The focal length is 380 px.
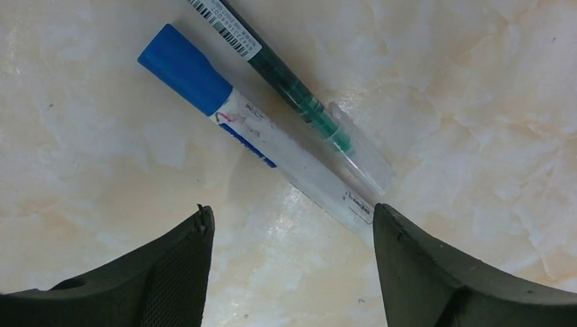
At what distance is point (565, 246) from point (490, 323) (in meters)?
0.20

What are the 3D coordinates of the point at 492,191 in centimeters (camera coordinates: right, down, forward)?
(10.4, 1.4, 18.9)

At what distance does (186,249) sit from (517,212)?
0.578 ft

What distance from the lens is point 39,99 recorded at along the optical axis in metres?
0.14

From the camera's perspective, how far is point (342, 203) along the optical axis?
0.16 m

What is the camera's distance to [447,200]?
18.7 cm

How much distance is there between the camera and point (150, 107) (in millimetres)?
146

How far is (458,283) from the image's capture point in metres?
0.07

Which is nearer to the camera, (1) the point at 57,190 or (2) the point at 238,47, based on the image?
(2) the point at 238,47

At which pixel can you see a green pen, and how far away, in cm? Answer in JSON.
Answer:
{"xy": [226, 28], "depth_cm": 12.8}

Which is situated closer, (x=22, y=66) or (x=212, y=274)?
(x=22, y=66)

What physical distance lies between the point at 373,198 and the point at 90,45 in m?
0.13

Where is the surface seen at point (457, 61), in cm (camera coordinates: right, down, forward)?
(7.1, -4.2, 15.5)

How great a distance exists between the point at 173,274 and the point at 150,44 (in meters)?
0.08

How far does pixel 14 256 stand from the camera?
0.17 metres

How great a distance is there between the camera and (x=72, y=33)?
0.13 meters

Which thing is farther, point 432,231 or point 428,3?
point 432,231

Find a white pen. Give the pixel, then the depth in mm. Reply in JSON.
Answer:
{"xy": [287, 160], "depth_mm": 147}

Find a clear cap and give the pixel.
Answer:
[358, 151]

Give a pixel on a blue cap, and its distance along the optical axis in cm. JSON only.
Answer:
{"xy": [184, 71], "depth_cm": 12.8}

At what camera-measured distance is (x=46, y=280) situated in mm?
174
